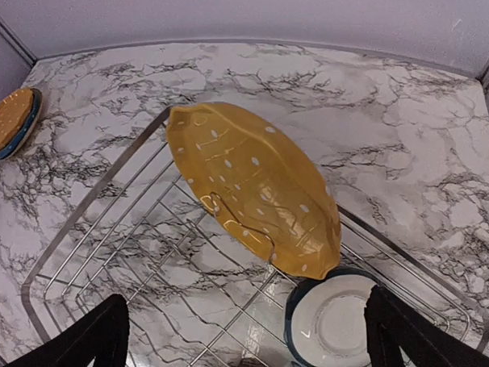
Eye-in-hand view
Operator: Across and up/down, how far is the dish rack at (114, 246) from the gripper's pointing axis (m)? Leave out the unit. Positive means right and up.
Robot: [-0.183, -0.165]
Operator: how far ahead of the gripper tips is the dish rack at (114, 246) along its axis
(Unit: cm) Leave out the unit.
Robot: 21.5
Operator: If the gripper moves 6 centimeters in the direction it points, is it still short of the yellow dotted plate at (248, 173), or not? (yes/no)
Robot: yes
